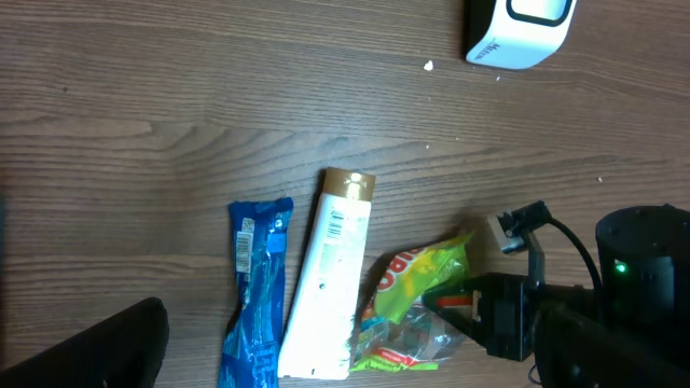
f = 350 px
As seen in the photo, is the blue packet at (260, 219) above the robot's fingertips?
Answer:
Yes.
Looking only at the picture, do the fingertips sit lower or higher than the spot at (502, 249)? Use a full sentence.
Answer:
In the picture, the fingertips appear lower than the spot at (502, 249).
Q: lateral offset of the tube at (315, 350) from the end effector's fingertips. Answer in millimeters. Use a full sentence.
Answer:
Lining my fingers up with the tube at (315, 350) takes a sideways move of 31 mm left.
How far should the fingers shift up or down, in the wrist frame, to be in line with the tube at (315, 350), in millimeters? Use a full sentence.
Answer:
In tool coordinates, the vertical delta from the gripper's pointing axis to the tube at (315, 350) is 216 mm down.
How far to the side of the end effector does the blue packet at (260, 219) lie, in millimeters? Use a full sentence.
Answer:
With respect to the gripper tips, the lateral displacement of the blue packet at (260, 219) is 78 mm left.
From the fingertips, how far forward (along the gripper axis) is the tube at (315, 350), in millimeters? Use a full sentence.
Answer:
Along where the gripper points, the separation between its tips and the tube at (315, 350) is 170 mm.
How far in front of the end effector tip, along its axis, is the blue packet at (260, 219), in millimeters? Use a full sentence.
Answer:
Moving straight along its axis, the tool tip reaches the level of the blue packet at (260, 219) after 206 mm.
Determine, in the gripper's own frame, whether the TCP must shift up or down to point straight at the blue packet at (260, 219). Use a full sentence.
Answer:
For pointing at the blue packet at (260, 219), the required vertical shift in gripper coordinates is down.
